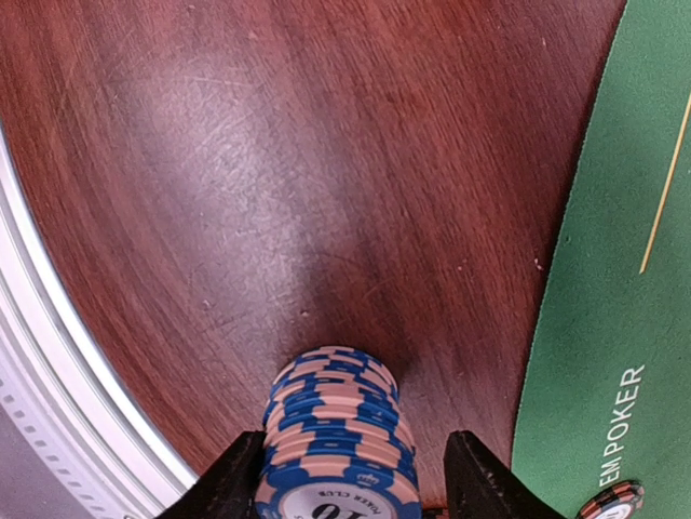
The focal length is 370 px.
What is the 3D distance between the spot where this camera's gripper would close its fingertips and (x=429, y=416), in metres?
0.04

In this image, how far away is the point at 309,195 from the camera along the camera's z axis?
9.8cm

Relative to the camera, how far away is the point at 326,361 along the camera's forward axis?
10.1 cm

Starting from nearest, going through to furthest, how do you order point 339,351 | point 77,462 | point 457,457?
point 457,457, point 339,351, point 77,462

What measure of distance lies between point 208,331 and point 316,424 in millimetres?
54

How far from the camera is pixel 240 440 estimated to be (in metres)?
0.08

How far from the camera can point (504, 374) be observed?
4.30 inches

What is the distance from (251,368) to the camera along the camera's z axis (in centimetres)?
11.6

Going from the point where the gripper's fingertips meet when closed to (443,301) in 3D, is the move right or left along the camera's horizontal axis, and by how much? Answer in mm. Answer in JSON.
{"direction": "right", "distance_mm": 25}

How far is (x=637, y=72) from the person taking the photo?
77 millimetres

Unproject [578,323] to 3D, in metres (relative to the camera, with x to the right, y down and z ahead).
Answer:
(0.073, 0.021, 0.100)

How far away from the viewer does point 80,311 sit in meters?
0.12

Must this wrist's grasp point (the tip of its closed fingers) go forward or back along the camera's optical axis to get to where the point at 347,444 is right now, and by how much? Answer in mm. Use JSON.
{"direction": "back", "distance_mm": 19}

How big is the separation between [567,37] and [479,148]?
0.149 ft

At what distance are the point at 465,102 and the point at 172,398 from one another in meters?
0.14

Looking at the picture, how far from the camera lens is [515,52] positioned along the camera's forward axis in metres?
0.08

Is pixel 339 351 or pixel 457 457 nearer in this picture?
pixel 457 457

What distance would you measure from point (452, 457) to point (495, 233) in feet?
0.21

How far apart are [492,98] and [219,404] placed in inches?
5.28

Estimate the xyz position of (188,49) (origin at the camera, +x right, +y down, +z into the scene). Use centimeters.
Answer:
(-4.8, -6.1, 8.9)

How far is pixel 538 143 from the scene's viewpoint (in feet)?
0.29

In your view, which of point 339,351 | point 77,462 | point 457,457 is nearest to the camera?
point 457,457

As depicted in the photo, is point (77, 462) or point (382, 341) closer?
point (382, 341)

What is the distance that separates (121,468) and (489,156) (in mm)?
213

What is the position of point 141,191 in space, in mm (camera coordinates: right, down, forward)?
(-66, -21, 102)

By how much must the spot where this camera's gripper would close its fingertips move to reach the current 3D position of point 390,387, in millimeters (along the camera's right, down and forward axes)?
(10, -16, 12)
